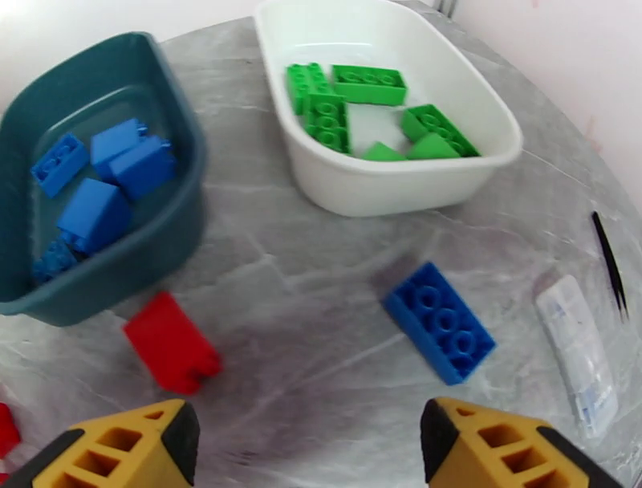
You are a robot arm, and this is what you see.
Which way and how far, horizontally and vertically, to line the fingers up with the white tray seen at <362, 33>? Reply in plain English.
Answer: 2.1 inches right and 6.0 inches up, roughly.
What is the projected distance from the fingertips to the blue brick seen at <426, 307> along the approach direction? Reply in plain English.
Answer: Something like 3.1 inches.
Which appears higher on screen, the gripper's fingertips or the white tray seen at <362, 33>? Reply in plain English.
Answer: The white tray seen at <362, 33> is higher in the photo.
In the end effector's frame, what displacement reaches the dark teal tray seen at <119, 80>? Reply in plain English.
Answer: 7.4 inches left, 4.5 inches up and 9.6 inches forward, relative to the hand.
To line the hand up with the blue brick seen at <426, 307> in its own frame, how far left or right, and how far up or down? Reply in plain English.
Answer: In the end effector's frame, pointing the fingers straight at the blue brick seen at <426, 307> calls for a shift of 2.3 inches right and 0.8 inches down.
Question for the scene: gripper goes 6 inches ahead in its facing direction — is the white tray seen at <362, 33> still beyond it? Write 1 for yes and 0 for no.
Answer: 1
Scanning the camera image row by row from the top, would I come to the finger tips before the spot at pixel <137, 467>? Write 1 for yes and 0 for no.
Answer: 1.
